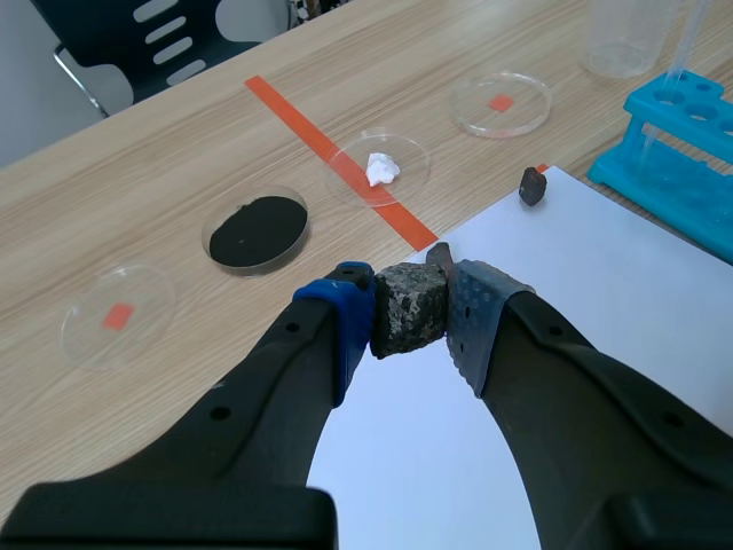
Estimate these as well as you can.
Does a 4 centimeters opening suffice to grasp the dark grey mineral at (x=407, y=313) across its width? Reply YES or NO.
YES.
